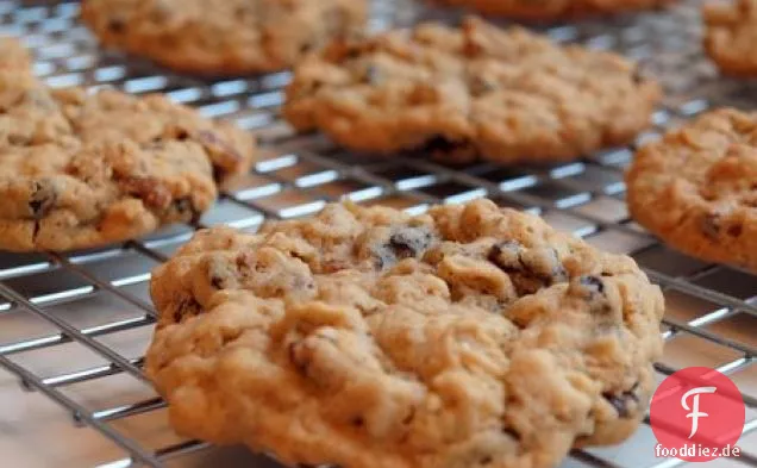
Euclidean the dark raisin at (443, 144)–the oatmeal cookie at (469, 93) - 2 centimeters
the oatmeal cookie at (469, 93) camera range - 41 centimeters
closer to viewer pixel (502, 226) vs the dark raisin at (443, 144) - pixel (502, 226)
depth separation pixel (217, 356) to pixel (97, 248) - 7 centimeters
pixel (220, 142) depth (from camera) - 37 centimeters
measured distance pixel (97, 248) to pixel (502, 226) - 8 centimeters
